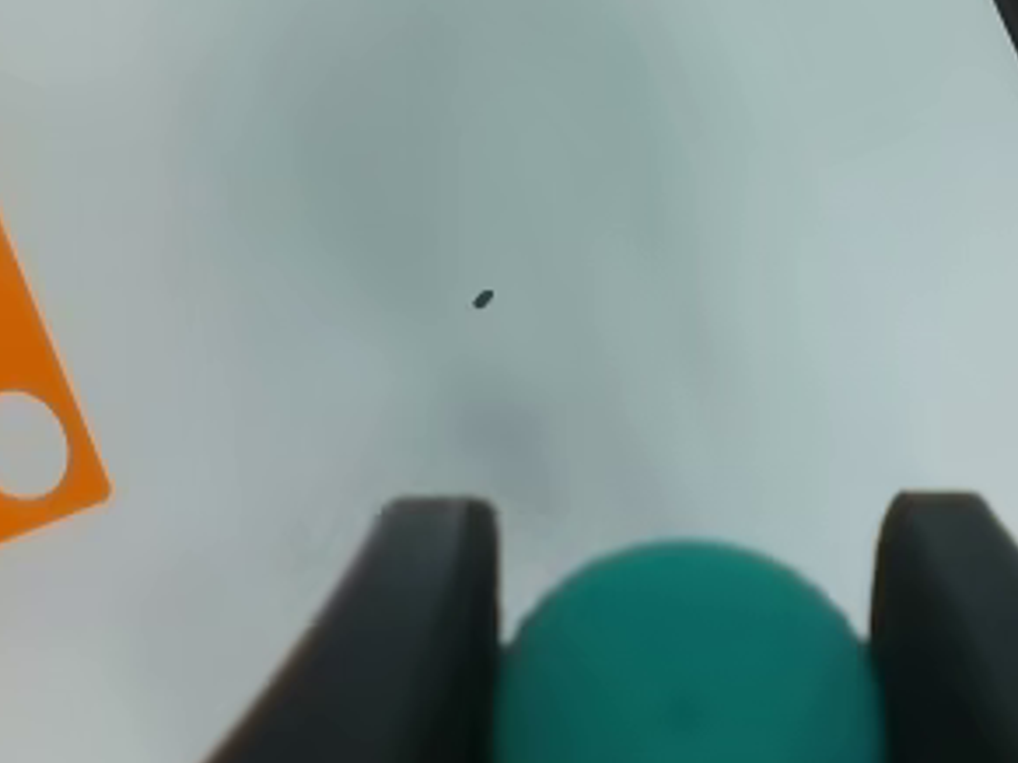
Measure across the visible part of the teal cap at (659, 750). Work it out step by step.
Physical span ≈ 2.0 cm
Endpoints: (495, 750), (883, 750)
Apparent span = 883 − 495 = 388 px
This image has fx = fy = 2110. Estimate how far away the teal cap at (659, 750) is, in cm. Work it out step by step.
Depth = focal length × physical span ÷ apparent span = 2110 × 2.0 ÷ 388 = 10.9 cm
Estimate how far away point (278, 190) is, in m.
0.450
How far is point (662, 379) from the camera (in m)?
0.523
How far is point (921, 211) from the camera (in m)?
0.645
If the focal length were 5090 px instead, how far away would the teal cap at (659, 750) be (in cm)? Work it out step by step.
Depth = focal length × physical span ÷ apparent span = 5090 × 2.0 ÷ 388 = 26.2 cm
